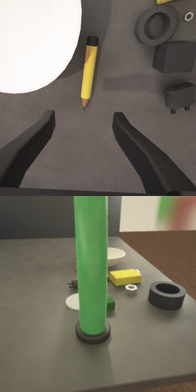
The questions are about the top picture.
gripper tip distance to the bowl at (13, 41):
16.8 cm
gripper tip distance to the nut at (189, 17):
19.9 cm
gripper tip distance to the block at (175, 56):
14.4 cm
